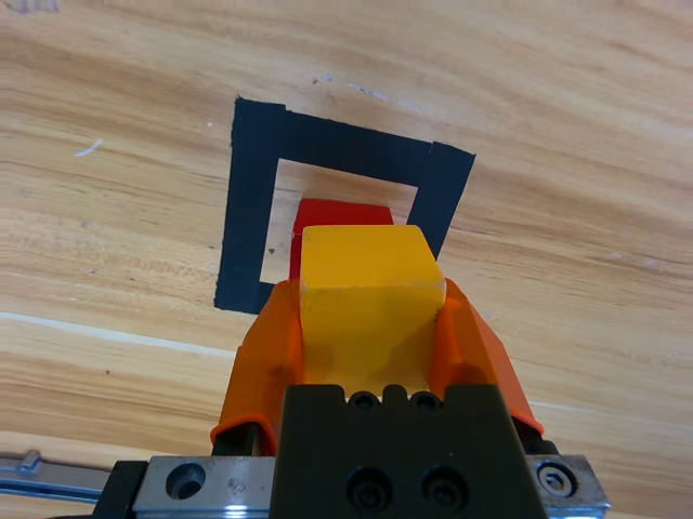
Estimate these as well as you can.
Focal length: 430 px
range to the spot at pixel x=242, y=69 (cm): 16
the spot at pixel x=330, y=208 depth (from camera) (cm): 19
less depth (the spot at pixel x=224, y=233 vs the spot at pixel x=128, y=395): spot at pixel x=224, y=233
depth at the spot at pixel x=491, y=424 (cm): 7
